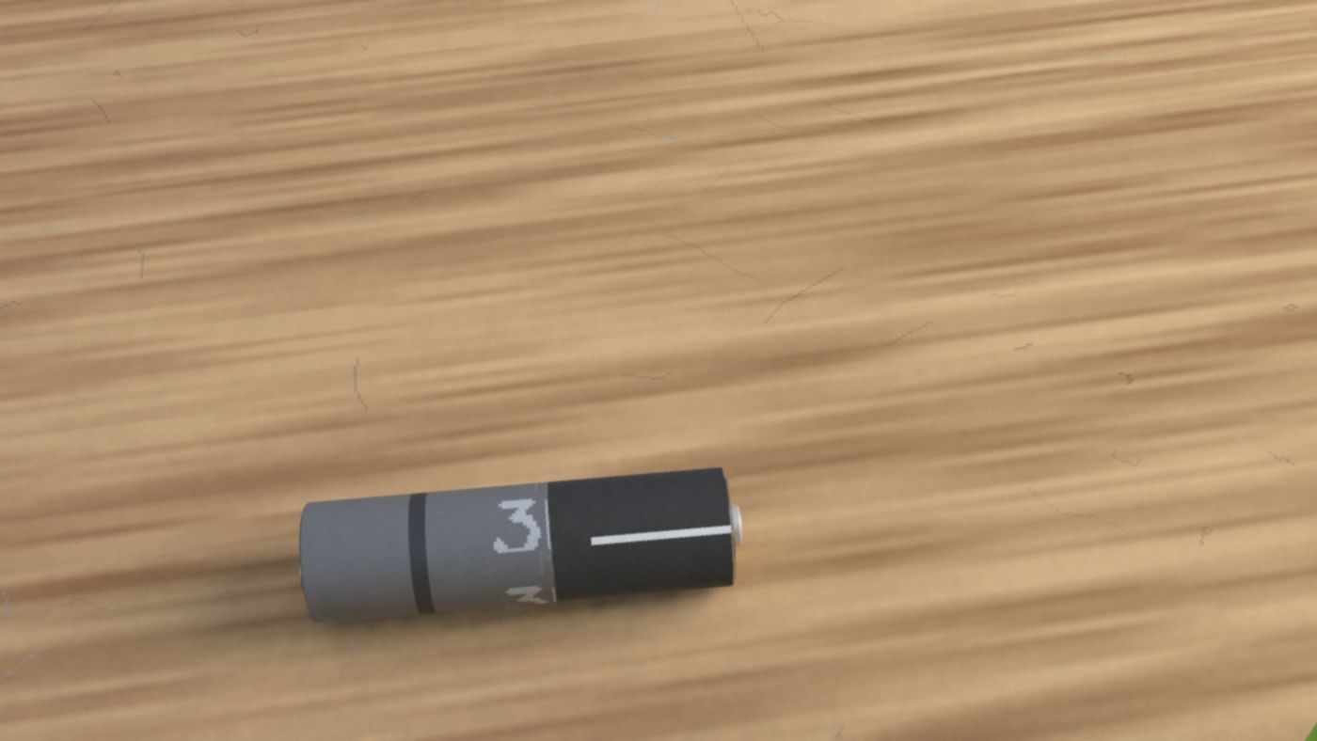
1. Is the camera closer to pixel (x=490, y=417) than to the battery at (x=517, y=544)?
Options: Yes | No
No
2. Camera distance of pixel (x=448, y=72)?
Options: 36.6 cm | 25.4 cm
25.4 cm
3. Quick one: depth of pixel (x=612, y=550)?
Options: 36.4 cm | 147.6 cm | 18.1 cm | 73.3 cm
18.1 cm
